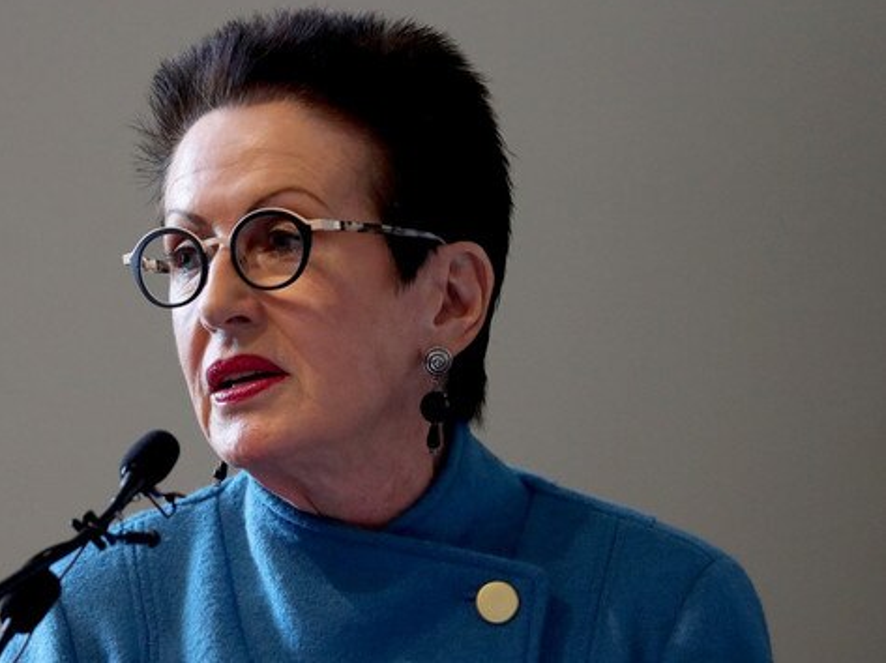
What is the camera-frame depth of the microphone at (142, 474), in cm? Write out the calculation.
Opposite edges: (144, 434), (117, 518)
Real size across the line of sight ≈ 5.3 cm
Apparent size = √((144 - 117)² + (518 - 434)²) = 88 px
Focal length ≈ 8540 px
Distance from the camera = focal length · real size / apparent size = 8540 · 5.3 / 88 = 514.3 cm
